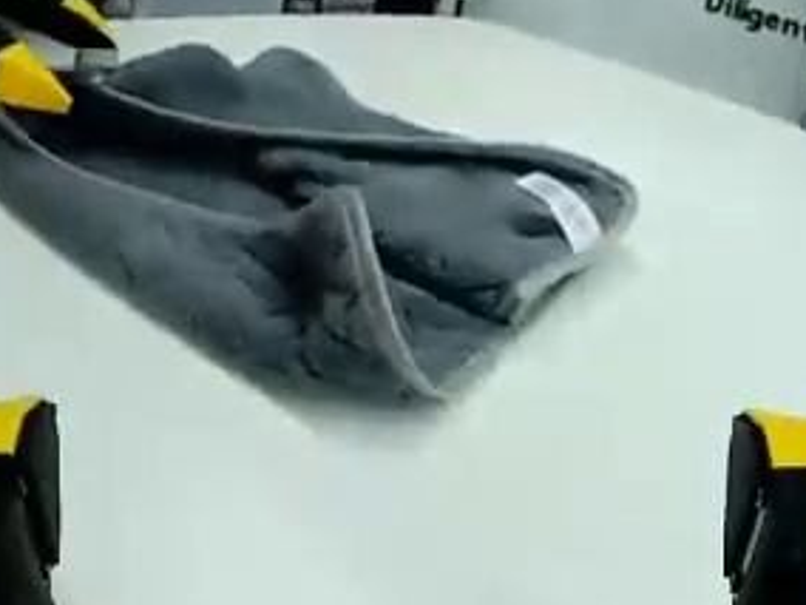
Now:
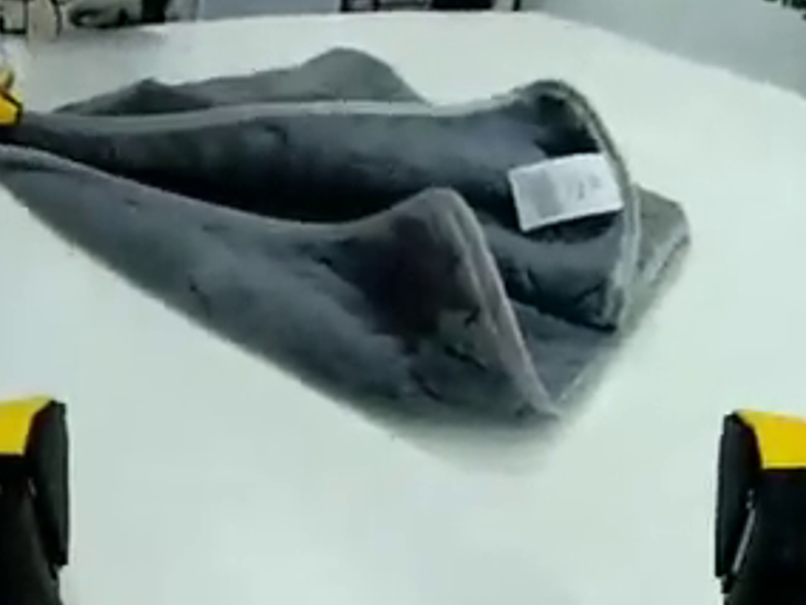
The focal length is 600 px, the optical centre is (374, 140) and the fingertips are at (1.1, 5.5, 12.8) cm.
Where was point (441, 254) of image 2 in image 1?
[332, 243]
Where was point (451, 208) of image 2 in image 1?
[347, 203]
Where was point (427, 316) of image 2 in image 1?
[316, 300]
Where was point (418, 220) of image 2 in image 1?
[318, 213]
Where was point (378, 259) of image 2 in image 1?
[291, 249]
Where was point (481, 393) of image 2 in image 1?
[361, 374]
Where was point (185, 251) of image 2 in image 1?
[117, 233]
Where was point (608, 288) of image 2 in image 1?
[509, 284]
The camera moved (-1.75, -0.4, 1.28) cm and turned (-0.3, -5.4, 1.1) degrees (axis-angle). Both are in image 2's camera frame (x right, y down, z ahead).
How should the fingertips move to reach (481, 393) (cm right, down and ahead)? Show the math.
Same point in image 1: (361, 374)
Lens distortion: too large to triangulate
Estimated depth ≈ 18.0 cm
Right of the camera ≈ 3.5 cm
Down from the camera ≈ 8.2 cm
Offset = (right, down, depth) - fingertips = (3.5, 8.2, 18.0) - (1.1, 5.5, 12.8) = (2.4, 2.7, 5.2) cm
Between the fingers? no
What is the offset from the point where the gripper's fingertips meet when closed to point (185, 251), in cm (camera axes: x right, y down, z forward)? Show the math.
Same point in image 1: (117, 233)
Lens distortion: too large to triangulate
Estimated depth ≈ 24.9 cm
Right of the camera ≈ -8.2 cm
Down from the camera ≈ 4.8 cm
Offset = (right, down, depth) - fingertips = (-8.2, 4.8, 24.9) - (1.1, 5.5, 12.8) = (-9.3, -0.7, 12.1) cm
Between the fingers? no
